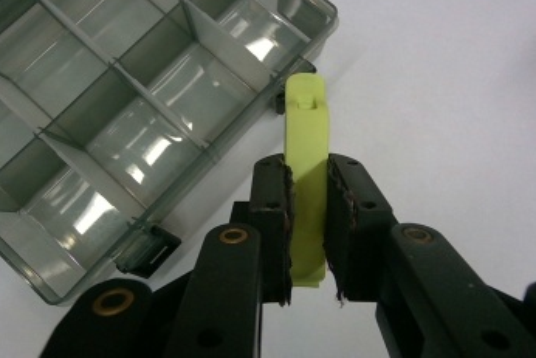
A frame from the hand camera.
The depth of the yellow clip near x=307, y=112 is 9 centimetres.
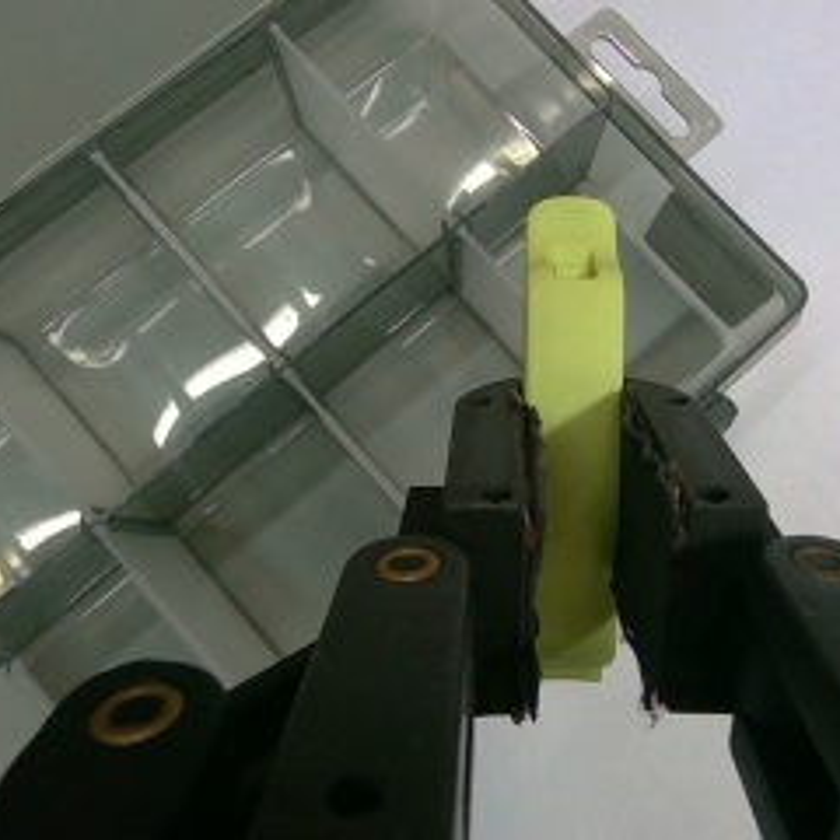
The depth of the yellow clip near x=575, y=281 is 9 centimetres.
